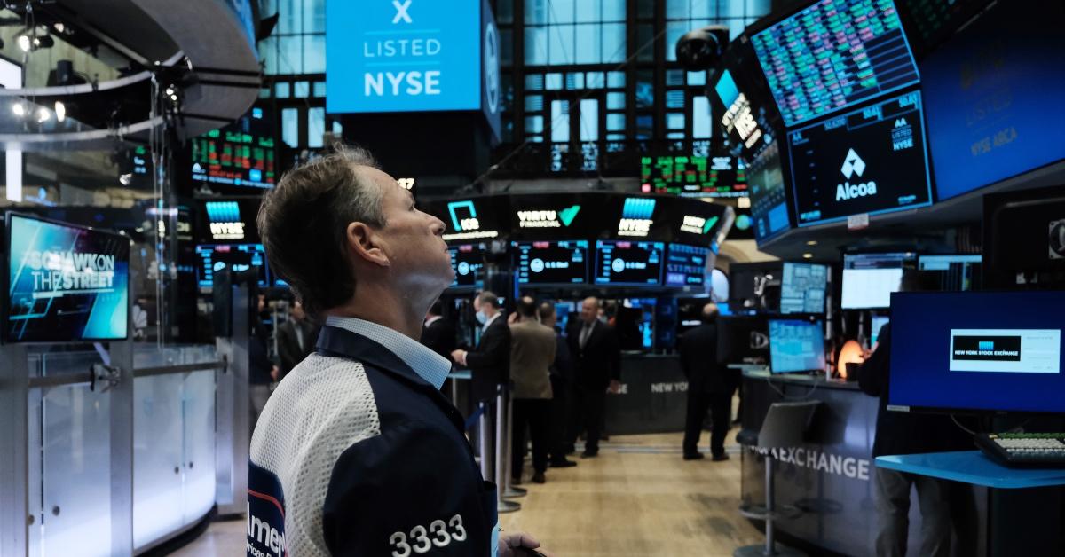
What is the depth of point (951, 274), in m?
4.969
